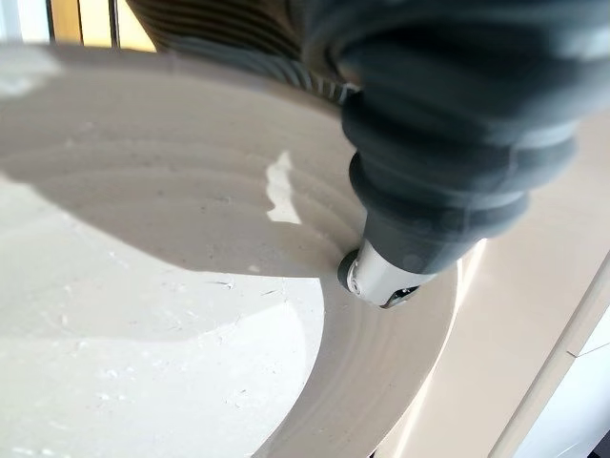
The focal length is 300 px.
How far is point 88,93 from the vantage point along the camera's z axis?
0.240ft

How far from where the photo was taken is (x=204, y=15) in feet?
0.276

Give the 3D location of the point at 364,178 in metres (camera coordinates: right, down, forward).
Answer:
(0.014, -0.018, 0.080)

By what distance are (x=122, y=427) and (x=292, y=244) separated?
0.311 ft

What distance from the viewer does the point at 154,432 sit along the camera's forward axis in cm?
11.9

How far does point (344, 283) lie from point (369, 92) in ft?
0.260

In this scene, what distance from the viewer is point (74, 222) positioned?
0.296 feet

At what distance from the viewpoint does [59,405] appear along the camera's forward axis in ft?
0.337

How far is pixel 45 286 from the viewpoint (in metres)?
0.092

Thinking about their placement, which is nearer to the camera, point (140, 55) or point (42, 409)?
point (140, 55)

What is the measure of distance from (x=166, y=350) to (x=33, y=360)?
0.039 m

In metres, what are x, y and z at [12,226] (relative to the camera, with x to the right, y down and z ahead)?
(-0.084, -0.006, 0.084)

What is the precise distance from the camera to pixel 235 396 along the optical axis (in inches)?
5.16

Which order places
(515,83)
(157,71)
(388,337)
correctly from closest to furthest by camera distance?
(515,83), (157,71), (388,337)

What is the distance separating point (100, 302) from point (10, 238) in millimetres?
31

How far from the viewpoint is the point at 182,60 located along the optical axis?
7.4 cm

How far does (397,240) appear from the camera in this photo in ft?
0.286

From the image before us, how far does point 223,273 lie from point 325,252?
0.134 feet

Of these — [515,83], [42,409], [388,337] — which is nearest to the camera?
[515,83]

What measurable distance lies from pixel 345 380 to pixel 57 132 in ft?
0.493

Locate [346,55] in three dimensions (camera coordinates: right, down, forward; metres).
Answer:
(0.007, -0.039, 0.061)

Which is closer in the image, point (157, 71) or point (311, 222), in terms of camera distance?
point (157, 71)

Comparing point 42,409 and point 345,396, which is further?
point 345,396
